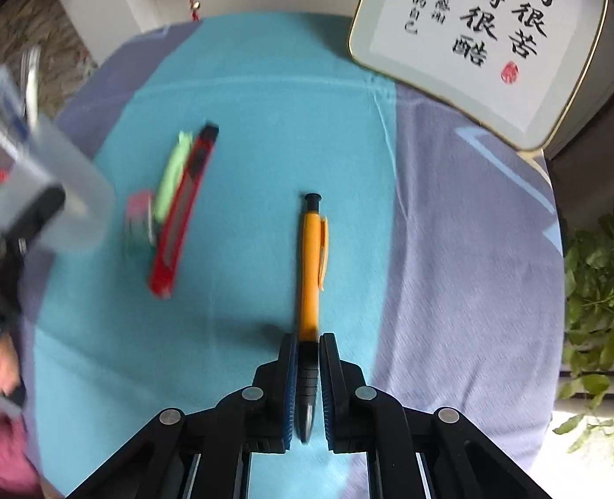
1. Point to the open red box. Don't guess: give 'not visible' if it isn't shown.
not visible
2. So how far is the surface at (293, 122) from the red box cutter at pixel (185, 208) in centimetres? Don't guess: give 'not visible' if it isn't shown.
Roughly 9.4cm.
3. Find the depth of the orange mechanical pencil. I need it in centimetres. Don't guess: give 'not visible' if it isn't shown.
Roughly 13.6cm.
